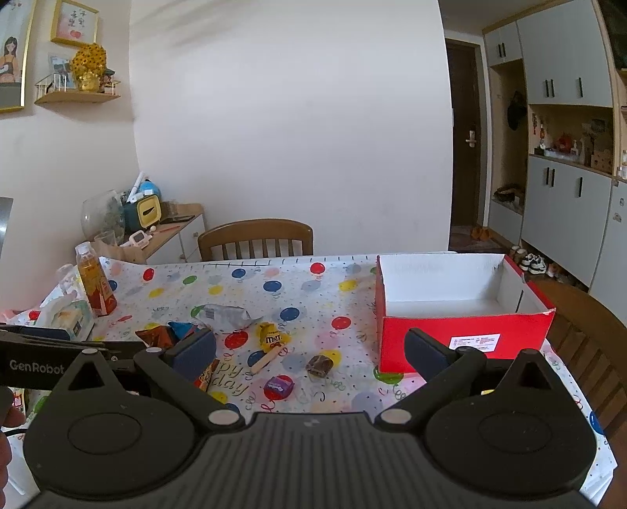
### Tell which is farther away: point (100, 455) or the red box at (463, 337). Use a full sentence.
Measured from the camera, the farther of point (100, 455) and the red box at (463, 337) is the red box at (463, 337).

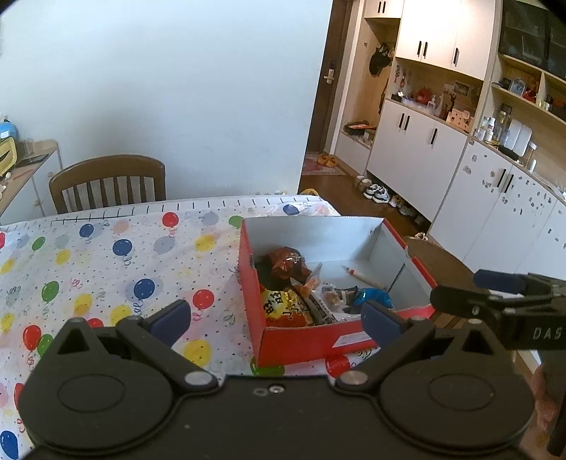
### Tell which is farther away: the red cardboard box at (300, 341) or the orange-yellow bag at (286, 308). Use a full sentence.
Measured from the camera, the farther of the red cardboard box at (300, 341) and the orange-yellow bag at (286, 308) is the orange-yellow bag.

